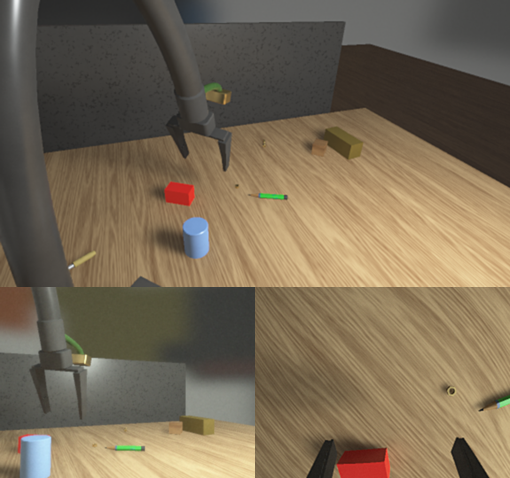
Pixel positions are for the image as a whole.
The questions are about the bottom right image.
Tell me the distance between the camera and the spot at pixel (275, 289). Use centimetres. Digits only.
18.7
If I'm looking through this camera, how far away is the nut near (454, 393), in centimetres? Digits only.
17.7
Which would the camera see as farther away: the pencil near (509, 399) or the spot at pixel (286, 400)?
spot at pixel (286, 400)
What distance separates the spot at pixel (471, 305) from the camera, in centimetres? Digits only.
17.0
Which one is closer to the lens, the block near (364, 467) or the spot at pixel (267, 370), in this image?
block near (364, 467)
